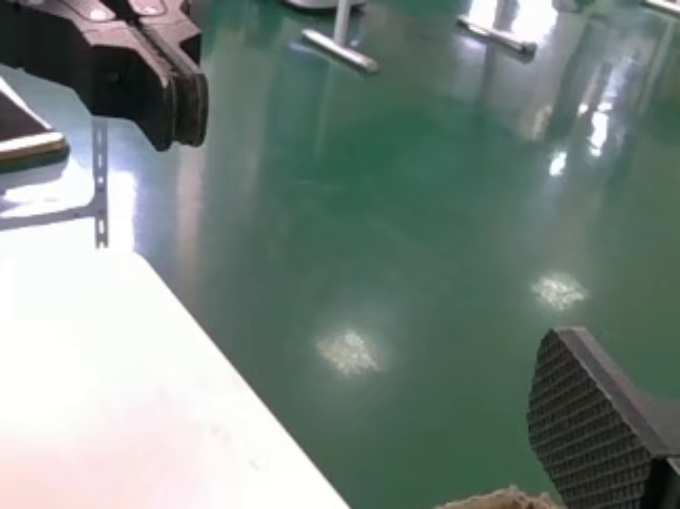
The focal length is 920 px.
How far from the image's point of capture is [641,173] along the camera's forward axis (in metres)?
3.317

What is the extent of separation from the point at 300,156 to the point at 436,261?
0.733 meters

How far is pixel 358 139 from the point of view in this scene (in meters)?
3.291

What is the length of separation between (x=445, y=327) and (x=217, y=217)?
75.8 cm

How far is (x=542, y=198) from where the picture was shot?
3.050m

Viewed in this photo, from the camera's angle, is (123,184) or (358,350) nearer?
(358,350)

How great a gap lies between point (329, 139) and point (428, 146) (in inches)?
13.37

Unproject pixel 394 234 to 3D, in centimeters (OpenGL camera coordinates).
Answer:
(14.5, 5.5, -273.6)

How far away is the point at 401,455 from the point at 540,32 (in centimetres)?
319.7

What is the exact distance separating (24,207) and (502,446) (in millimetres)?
1102

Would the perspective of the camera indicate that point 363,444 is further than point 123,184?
No

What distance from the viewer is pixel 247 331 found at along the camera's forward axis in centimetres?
222.0

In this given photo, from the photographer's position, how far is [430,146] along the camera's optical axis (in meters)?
3.302

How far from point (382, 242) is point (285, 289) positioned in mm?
392

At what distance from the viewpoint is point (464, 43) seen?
14.245 feet

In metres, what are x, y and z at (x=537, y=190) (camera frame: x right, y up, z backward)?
(0.610, 0.200, -3.106)

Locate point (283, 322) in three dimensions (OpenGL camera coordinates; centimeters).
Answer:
(-14.6, -16.9, -226.7)

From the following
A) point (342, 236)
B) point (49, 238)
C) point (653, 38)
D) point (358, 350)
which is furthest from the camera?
point (653, 38)

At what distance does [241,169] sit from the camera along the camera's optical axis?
299.0cm

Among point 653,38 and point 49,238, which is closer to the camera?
point 49,238

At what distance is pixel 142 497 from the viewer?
810mm

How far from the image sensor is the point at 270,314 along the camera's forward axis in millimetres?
2295

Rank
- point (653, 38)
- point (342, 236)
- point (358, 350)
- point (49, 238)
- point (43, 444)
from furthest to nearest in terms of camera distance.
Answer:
point (653, 38), point (342, 236), point (358, 350), point (49, 238), point (43, 444)
